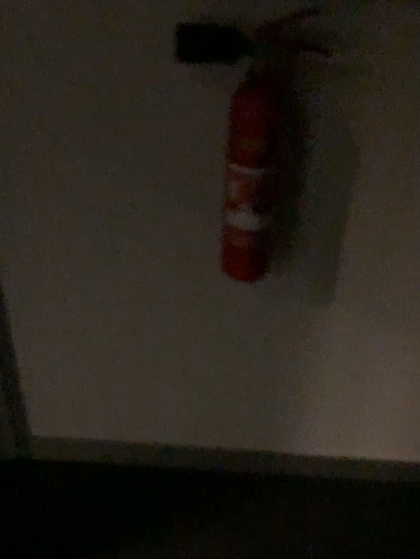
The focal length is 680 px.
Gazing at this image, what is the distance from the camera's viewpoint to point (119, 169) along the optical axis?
1.41m

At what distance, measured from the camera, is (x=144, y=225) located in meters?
1.48

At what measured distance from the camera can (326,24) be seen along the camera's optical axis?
1.23m

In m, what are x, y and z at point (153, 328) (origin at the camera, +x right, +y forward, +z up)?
(-0.14, 1.65, -0.12)

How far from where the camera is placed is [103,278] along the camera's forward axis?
5.14 ft

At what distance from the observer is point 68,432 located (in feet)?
6.10

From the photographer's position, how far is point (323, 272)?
153cm

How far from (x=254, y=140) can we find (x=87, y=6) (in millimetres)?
383

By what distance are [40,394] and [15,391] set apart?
0.06m

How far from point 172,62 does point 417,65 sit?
1.49ft

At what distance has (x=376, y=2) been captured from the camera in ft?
3.94

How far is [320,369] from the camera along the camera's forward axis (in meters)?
1.69

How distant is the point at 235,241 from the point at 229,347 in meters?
0.37

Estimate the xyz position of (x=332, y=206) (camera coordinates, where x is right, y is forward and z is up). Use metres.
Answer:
(0.26, 1.43, 0.15)

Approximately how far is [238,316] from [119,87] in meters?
0.60

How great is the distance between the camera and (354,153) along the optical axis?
136 cm

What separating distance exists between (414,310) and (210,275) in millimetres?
481

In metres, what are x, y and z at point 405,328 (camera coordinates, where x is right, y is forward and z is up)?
(0.46, 1.61, -0.12)
